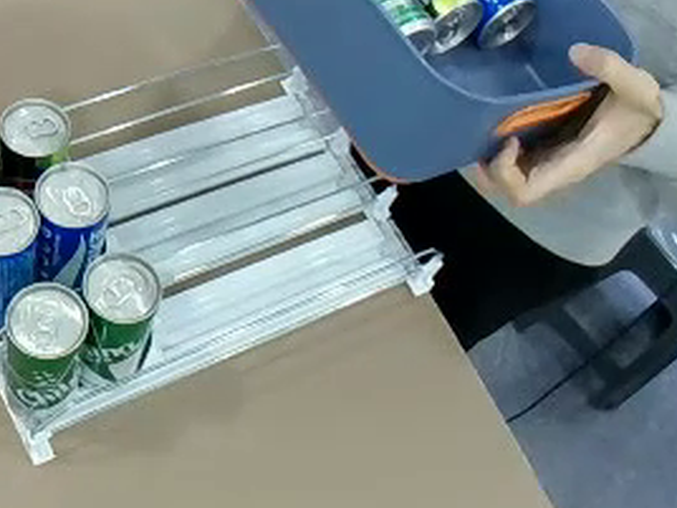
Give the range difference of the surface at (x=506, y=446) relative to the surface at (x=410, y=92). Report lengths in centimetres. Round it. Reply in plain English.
The range offset of the surface at (x=506, y=446) beyond the surface at (x=410, y=92) is 24 centimetres.
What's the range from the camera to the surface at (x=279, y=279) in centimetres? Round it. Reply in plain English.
The surface at (x=279, y=279) sits 76 centimetres from the camera.
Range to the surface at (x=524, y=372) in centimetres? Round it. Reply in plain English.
The surface at (x=524, y=372) sits 189 centimetres from the camera.
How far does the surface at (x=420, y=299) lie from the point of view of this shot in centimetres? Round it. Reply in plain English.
Looking through the camera, the surface at (x=420, y=299) is about 80 centimetres away.
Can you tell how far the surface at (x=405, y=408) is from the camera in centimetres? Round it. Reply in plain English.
Along the camera's viewing axis, the surface at (x=405, y=408) is 75 centimetres out.
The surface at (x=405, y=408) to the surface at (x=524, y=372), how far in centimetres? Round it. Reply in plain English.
The distance from the surface at (x=405, y=408) to the surface at (x=524, y=372) is 120 centimetres.
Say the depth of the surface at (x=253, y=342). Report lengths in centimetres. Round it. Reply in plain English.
The distance between the lens and the surface at (x=253, y=342) is 73 centimetres.
